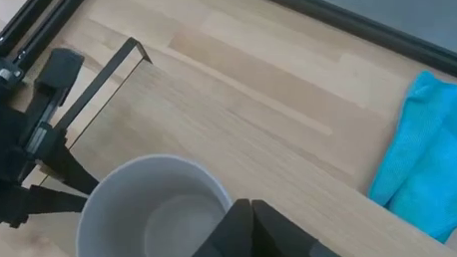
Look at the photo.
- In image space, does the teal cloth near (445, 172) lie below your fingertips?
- no
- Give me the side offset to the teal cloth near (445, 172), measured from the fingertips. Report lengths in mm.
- right: 244 mm
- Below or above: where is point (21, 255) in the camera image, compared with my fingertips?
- below
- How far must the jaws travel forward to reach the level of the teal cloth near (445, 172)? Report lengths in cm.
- approximately 25.6 cm
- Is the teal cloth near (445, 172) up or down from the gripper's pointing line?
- down
